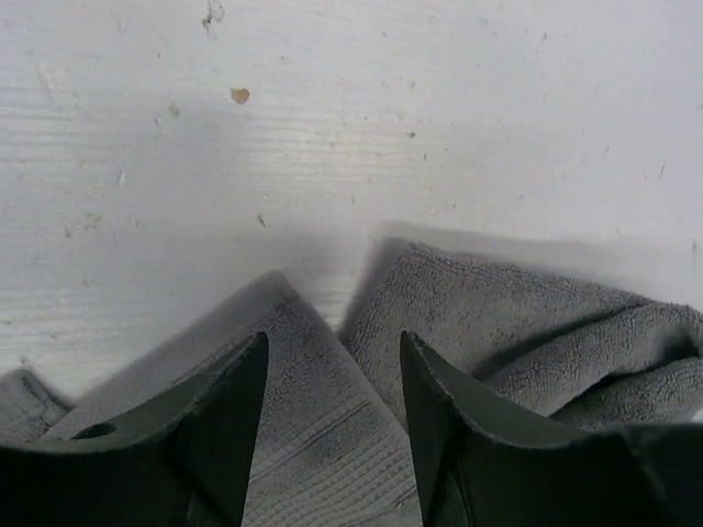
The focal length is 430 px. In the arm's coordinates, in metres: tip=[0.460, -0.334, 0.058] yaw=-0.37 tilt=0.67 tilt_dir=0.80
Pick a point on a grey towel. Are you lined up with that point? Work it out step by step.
Grey towel: at (594, 356)
Going straight down, the gripper lands at: (311, 305)
Error right in the image: about 0.116 m
Error up in the image: about -0.022 m
Image right, in the arm's axes = (cos(yaw), sin(yaw)) = (cos(-0.37), sin(-0.37)) = (0.932, -0.362)
Image up, in the arm's axes = (-sin(yaw), cos(yaw)) = (0.362, 0.932)
Move = error right * image right + error up * image up = 0.116 * (0.932, -0.362) + (-0.022) * (0.362, 0.932) = (0.100, -0.062) m
Goal = tip + move = (0.460, -0.334) + (0.100, -0.062) = (0.560, -0.396) m
Distance to move = sqrt(0.100^2 + (-0.062)^2) = 0.118 m
Lined up (within 0.02 m)? 0.118 >= 0.02, so no
